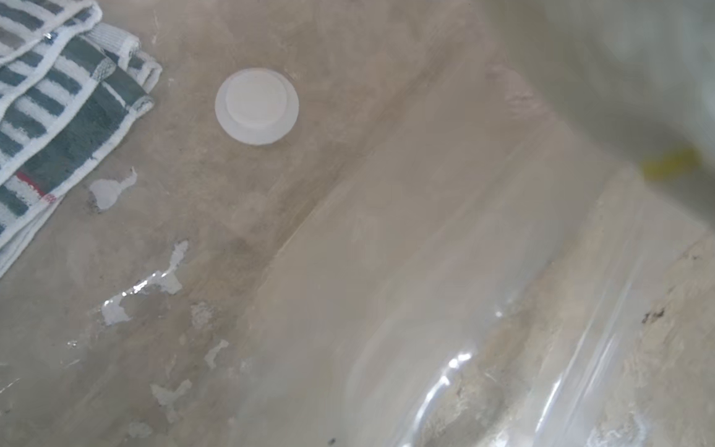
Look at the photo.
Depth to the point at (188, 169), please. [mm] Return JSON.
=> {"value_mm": 266}
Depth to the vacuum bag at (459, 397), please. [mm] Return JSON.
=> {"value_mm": 231}
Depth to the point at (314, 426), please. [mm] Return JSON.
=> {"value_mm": 218}
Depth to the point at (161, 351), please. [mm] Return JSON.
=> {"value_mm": 225}
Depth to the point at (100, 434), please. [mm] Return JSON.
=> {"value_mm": 207}
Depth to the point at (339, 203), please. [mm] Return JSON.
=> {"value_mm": 268}
